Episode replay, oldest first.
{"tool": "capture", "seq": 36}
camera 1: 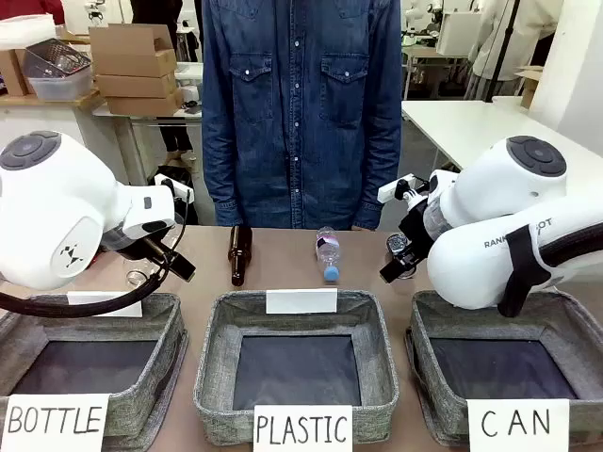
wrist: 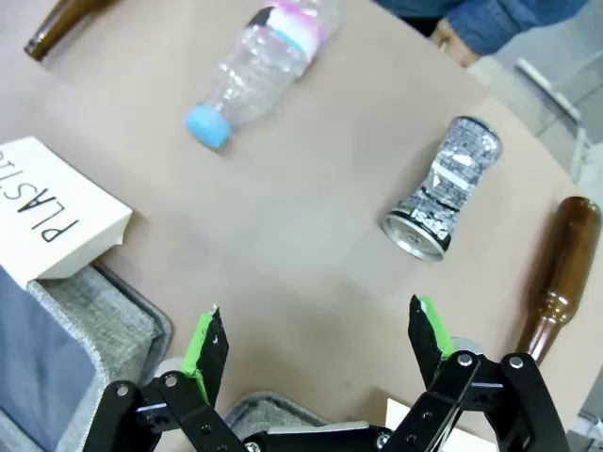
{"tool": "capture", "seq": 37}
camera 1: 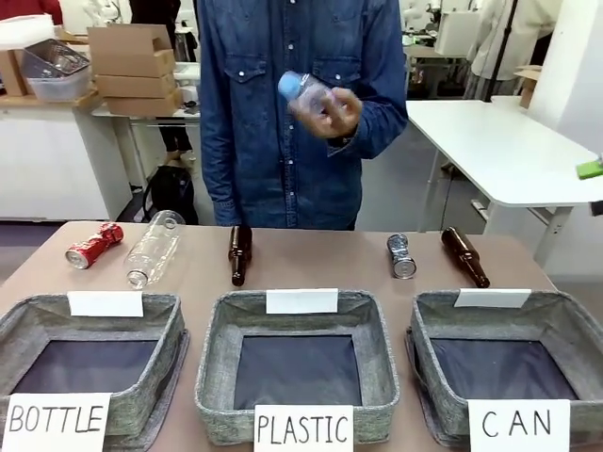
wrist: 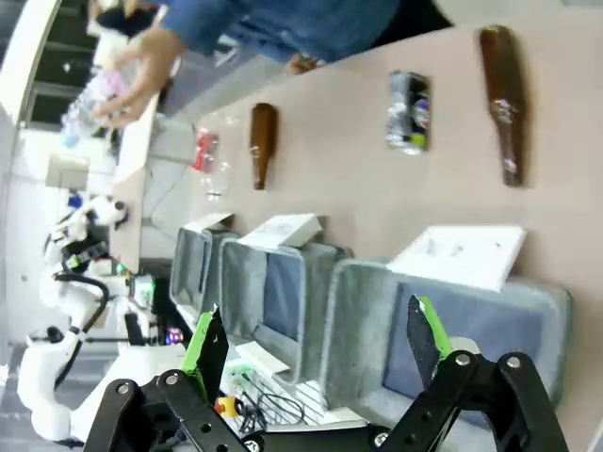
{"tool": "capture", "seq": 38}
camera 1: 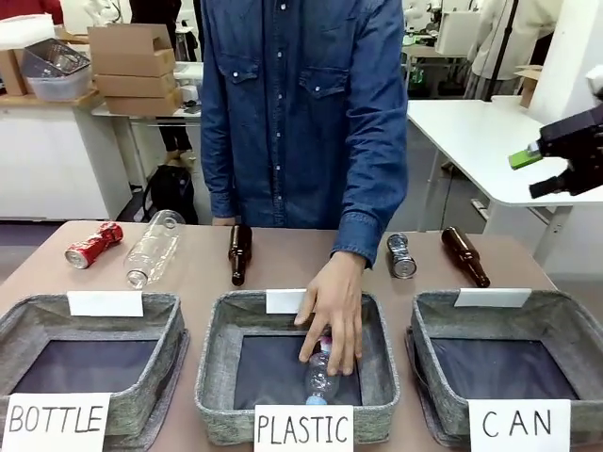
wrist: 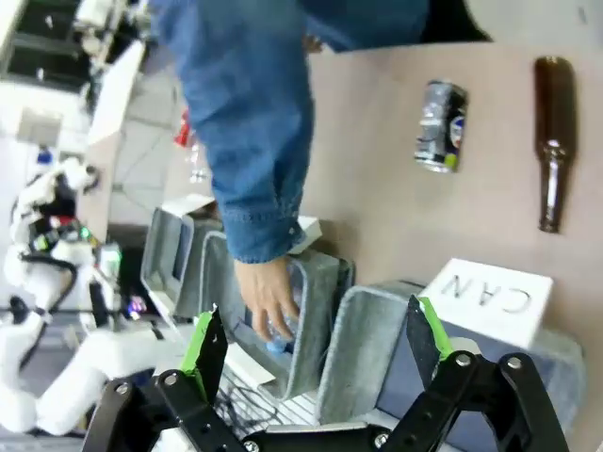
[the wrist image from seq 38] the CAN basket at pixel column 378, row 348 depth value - 39.1 centimeters
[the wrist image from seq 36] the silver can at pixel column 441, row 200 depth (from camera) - 22.8 centimeters
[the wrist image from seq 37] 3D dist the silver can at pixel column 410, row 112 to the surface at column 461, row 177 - 10.7 centimeters
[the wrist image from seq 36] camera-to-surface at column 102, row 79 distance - 26.5 centimeters
